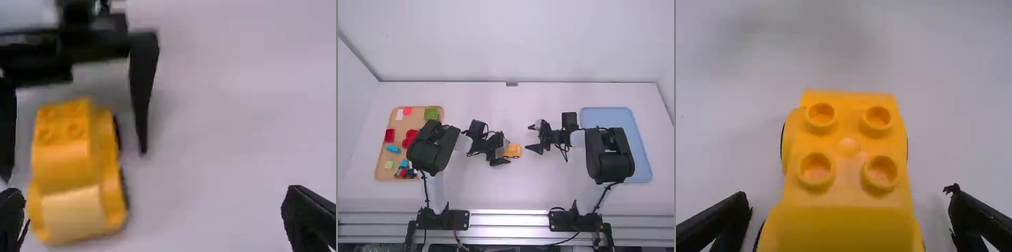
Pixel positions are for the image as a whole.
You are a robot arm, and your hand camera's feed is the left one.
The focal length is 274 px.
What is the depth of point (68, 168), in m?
0.150
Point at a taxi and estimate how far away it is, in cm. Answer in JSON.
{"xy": [72, 172], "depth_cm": 15.0}
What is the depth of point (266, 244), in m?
0.163
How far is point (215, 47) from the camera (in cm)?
30.5
